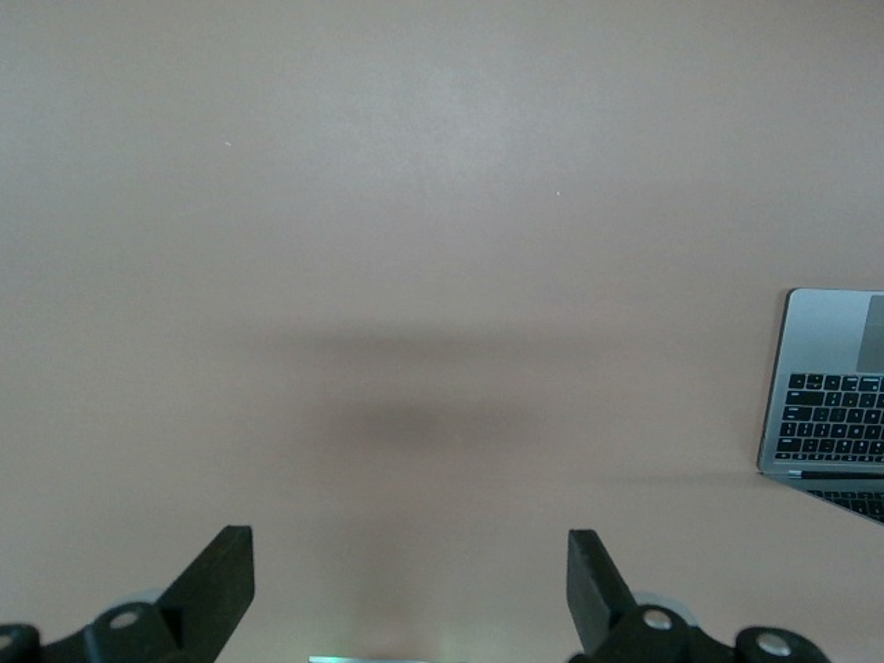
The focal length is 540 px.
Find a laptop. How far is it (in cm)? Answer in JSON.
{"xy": [821, 448], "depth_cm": 59.0}
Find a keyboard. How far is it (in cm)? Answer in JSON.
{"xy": [833, 413], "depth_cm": 58.1}
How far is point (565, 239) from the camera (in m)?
0.544
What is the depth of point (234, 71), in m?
0.507
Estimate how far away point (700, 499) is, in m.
0.607
